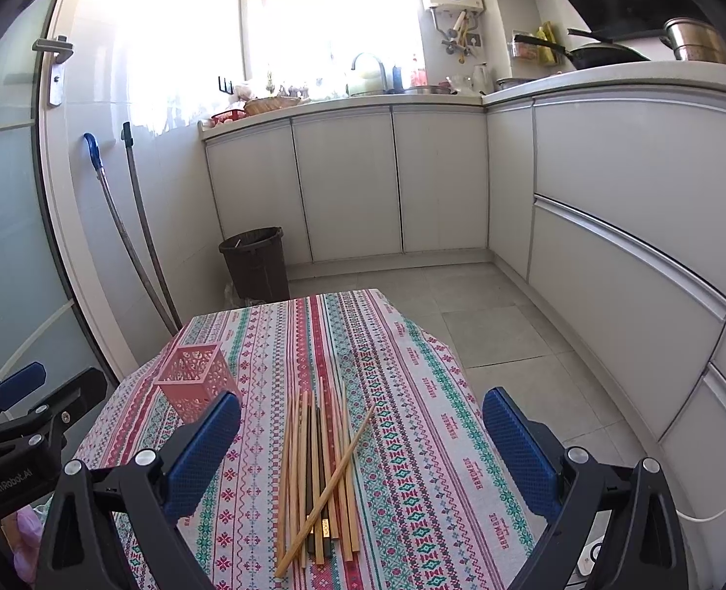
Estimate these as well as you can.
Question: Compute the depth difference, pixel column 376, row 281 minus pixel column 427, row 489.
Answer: 42.1 in.

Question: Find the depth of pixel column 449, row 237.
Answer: 51.2 in.

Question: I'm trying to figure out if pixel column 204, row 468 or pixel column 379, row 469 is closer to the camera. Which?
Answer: Pixel column 204, row 468.

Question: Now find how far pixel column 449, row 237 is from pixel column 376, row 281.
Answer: 15.0 in.

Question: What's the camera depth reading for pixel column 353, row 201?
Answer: 48.1 in.

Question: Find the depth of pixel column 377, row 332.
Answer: 19.8 in.

